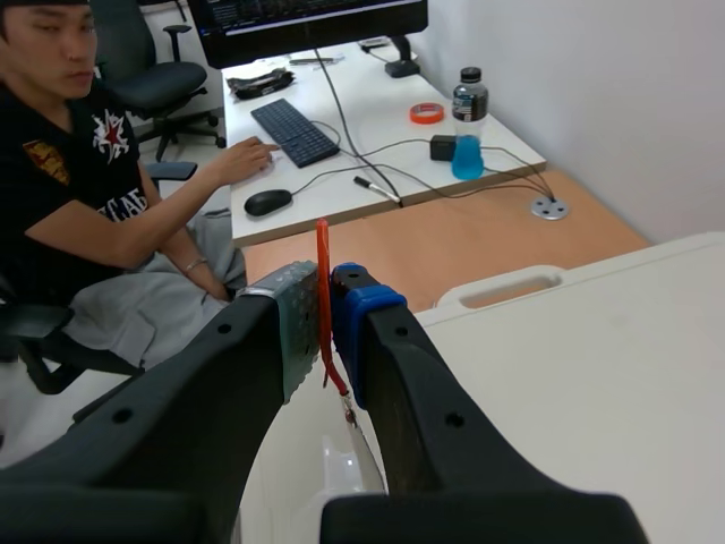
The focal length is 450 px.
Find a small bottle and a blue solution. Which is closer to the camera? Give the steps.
Small bottle: pixel (471, 93), depth ≈ 81.5 cm
Blue solution: pixel (469, 158), depth ≈ 92.3 cm
Depths: 81.5 < 92.3
Closer to the camera: small bottle
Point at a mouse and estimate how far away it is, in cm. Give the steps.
Pixel: (265, 203)
Edge pixels: (246, 209), (291, 194)
Size in pixels = √((291 - 246)² + (209 - 194)²) = 47 px
Actual size ≈ 10.0 cm
Distance = focal length · actual size / size in pixels = 450 · 10.0 / 47 = 95.7 cm
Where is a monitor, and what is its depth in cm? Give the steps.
Pixel: (240, 31)
Edge pixels: (199, 34), (404, 34)
Size in pixels = 404 - 199 = 205 px
Actual size ≈ 52.6 cm
Distance = focal length · actual size / size in pixels = 450 · 52.6 / 205 = 115.5 cm
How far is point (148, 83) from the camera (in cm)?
238.7
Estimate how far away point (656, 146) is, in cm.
70.1
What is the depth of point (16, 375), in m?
1.559
